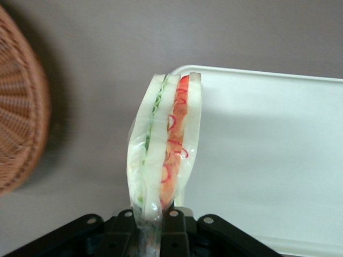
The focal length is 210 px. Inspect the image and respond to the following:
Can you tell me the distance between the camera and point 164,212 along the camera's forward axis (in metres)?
0.121

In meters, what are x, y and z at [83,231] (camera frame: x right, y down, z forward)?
(-0.043, 0.049, 0.101)

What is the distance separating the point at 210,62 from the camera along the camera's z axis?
10.49 inches

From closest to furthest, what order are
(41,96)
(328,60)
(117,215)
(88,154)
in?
(117,215)
(41,96)
(328,60)
(88,154)

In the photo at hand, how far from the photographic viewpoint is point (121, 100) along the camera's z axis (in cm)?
28.6

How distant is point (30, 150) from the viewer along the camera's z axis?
24.9 cm

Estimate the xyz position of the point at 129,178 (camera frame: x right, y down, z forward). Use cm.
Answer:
(-2.8, 3.1, 13.5)

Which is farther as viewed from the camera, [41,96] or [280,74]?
[280,74]

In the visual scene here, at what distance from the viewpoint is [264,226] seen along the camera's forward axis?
320mm

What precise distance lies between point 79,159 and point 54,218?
0.123 m

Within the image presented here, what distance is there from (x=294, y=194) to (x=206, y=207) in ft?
0.426

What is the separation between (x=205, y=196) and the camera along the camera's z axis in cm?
31.4

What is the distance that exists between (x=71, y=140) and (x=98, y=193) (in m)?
0.092

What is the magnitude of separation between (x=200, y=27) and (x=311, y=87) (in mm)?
161

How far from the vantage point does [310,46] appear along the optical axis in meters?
0.253

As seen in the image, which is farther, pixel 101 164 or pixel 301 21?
pixel 101 164

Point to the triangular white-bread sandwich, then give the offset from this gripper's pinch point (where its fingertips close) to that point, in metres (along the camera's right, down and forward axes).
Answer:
(163, 155), offset (0.006, -0.036, -0.024)

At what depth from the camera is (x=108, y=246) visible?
3.34 inches
